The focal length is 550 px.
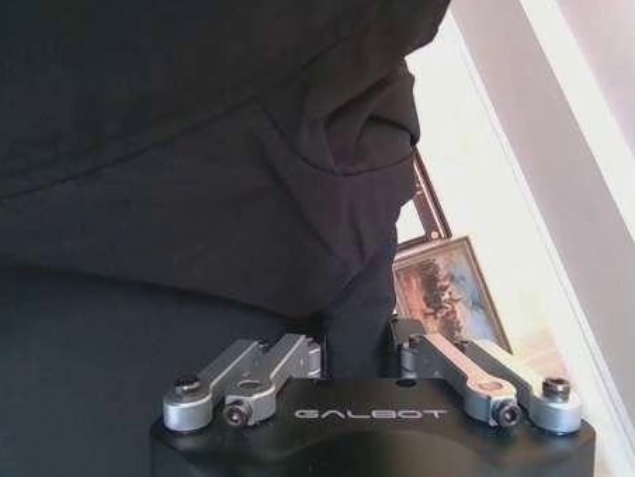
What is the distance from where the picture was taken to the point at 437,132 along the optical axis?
3.779 meters

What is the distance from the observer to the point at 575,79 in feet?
8.970

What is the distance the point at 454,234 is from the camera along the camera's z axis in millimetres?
3661

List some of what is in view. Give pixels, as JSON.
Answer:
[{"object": "black fabric", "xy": [162, 116]}]

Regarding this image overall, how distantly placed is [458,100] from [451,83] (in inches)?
5.35

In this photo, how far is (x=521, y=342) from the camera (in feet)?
11.620

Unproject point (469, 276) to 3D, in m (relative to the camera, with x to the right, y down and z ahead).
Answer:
(1.000, 0.247, 3.611)

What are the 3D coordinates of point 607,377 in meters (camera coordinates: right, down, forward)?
(1.821, 0.872, 3.456)

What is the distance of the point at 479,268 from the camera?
142.41 inches

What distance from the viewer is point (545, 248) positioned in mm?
3625

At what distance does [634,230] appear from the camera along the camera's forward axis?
2630 mm

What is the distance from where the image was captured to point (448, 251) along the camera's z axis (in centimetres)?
363.7

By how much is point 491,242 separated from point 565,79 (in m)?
1.243
